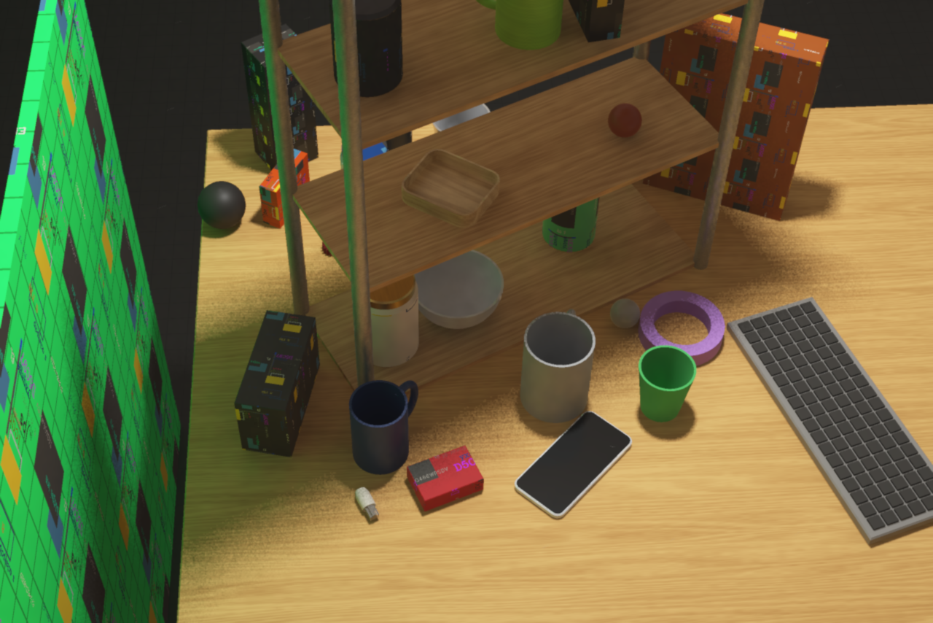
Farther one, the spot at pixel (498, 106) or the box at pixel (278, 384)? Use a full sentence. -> For the spot at pixel (498, 106) versus the box at pixel (278, 384), the deeper object is the spot at pixel (498, 106).
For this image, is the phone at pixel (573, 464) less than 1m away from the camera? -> no
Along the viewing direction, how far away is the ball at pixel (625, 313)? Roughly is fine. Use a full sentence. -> The camera is separated from the ball at pixel (625, 313) by 1.9m.
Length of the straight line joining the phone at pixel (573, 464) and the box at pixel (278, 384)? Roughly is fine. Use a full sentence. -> distance from the phone at pixel (573, 464) to the box at pixel (278, 384) is roughly 0.4m
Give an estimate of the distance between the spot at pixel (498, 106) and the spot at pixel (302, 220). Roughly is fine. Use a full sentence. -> A straight line from the spot at pixel (498, 106) to the spot at pixel (302, 220) would be 1.4m long.
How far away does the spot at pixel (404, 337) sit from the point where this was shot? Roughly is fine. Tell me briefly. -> The spot at pixel (404, 337) is at a depth of 1.9m.
